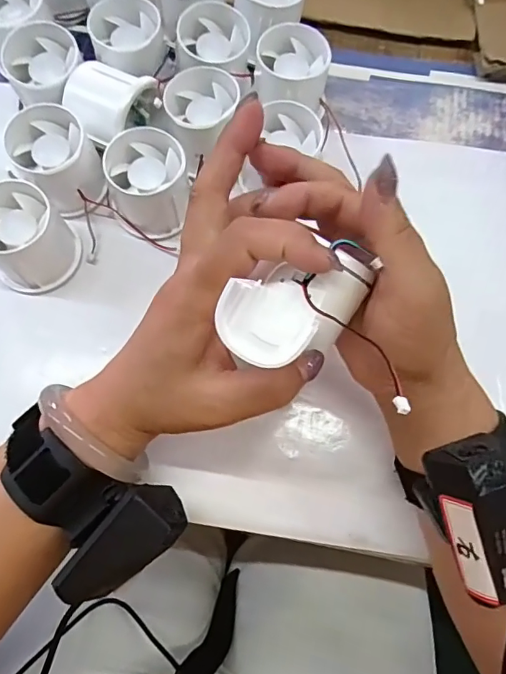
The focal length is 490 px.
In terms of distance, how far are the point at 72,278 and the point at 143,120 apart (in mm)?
120

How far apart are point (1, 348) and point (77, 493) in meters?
0.137

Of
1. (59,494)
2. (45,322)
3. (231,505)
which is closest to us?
(59,494)

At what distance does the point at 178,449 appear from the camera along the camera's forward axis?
303mm

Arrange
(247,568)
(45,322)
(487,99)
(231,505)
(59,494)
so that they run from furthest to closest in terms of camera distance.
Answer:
(247,568)
(487,99)
(45,322)
(231,505)
(59,494)

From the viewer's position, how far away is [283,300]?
0.714 ft

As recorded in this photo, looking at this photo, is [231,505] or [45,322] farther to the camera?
[45,322]

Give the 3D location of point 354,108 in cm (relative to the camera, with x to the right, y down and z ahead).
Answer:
(7.9, -17.9, 38.2)

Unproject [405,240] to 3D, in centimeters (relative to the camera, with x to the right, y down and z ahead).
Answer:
(6.3, -4.0, 20.3)

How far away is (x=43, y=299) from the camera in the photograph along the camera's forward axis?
33.2cm

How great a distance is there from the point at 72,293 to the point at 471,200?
0.975ft

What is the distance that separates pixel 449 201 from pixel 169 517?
0.964ft

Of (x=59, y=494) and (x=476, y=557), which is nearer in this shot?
(x=476, y=557)

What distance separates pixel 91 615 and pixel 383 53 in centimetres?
50.9

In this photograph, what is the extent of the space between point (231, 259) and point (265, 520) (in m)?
0.172

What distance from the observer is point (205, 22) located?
34.8cm

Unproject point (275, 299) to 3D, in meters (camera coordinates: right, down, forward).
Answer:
(0.010, -0.017, 0.218)

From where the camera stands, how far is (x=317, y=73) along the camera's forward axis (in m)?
0.337

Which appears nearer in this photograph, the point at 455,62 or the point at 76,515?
the point at 76,515

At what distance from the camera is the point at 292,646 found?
0.389m

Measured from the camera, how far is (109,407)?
0.782 feet

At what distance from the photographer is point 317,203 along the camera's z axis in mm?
220

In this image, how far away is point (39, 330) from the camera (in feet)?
1.090
